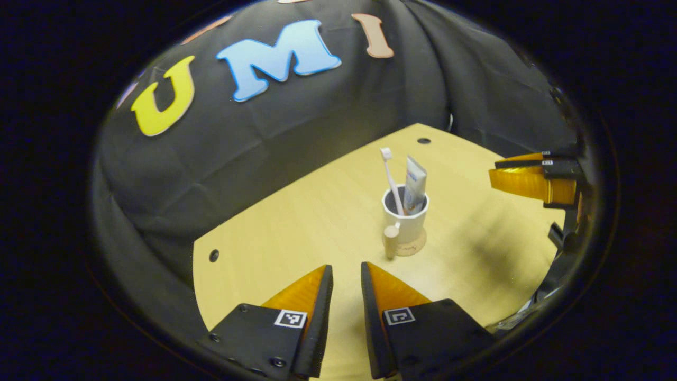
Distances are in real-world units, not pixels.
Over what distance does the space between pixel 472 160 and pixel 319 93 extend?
526 mm

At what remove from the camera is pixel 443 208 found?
1.123ft

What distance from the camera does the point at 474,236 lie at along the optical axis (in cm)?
26.5

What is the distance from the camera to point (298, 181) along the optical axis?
1.904ft

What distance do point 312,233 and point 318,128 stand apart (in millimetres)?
354

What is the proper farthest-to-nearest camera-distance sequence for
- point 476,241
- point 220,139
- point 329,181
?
point 329,181
point 220,139
point 476,241

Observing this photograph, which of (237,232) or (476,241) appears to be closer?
(476,241)

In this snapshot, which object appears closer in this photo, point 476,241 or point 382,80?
point 476,241

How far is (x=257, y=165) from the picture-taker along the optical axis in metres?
0.46

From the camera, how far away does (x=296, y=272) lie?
33.5 cm

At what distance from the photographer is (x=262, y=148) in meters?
0.44

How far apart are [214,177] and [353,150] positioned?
1.592 ft

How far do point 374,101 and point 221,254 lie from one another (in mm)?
786

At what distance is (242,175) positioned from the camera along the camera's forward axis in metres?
0.45

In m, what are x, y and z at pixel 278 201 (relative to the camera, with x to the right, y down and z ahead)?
(-0.195, 0.031, 0.531)

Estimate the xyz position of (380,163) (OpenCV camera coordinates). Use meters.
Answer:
(0.135, -0.111, 0.523)

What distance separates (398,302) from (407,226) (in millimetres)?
203

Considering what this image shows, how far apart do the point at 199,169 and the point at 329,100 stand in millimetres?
460

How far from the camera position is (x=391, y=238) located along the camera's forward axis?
0.23m

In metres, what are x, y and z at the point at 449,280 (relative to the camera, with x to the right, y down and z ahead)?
(0.207, 0.184, 0.225)

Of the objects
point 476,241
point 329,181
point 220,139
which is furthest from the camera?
point 329,181

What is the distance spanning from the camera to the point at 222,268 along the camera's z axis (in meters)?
0.38
